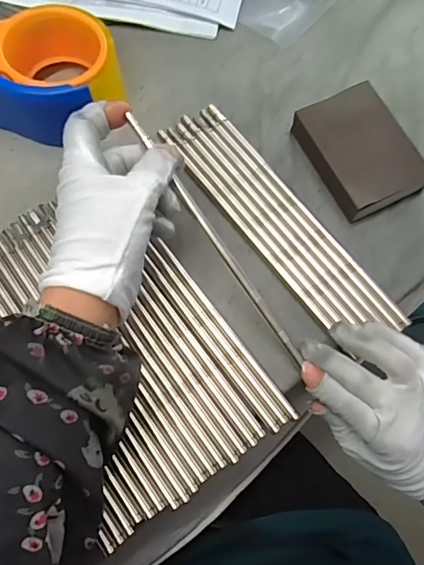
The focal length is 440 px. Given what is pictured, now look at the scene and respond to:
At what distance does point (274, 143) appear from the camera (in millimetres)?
371

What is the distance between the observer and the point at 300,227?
0.344 metres

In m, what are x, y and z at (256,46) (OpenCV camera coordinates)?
(0.041, -0.211, 0.406)

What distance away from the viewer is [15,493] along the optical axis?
7.97 inches

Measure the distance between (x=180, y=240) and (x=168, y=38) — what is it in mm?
199

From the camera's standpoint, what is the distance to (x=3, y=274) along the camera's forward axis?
343 mm

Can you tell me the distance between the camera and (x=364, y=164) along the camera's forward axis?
13.30 inches

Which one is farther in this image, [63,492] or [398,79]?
[398,79]

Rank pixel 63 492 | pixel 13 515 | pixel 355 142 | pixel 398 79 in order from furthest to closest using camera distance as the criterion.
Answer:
pixel 398 79 → pixel 355 142 → pixel 63 492 → pixel 13 515

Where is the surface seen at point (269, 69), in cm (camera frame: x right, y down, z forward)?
(5.2, -18.7, 39.7)

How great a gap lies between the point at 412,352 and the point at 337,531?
24.6 centimetres

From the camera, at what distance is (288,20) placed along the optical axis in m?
0.412

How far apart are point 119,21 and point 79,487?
1.266ft

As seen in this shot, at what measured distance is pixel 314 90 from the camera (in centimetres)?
38.6

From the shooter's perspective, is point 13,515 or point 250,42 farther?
point 250,42

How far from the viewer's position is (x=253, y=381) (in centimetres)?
30.8

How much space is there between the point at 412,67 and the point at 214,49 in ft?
0.579

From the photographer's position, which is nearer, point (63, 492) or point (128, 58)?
point (63, 492)

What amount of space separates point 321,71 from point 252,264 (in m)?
0.190

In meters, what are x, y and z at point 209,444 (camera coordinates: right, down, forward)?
(-0.001, 0.110, 0.297)

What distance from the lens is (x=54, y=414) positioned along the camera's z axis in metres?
0.216

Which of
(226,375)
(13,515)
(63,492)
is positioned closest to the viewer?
(13,515)

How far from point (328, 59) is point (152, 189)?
244mm
